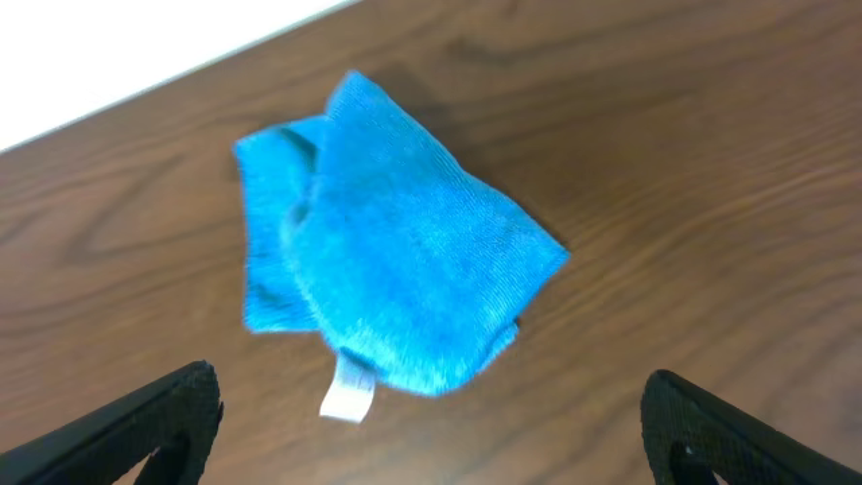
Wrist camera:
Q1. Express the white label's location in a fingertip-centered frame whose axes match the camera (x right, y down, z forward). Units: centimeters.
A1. (-3.7, 4.0, 11.2)

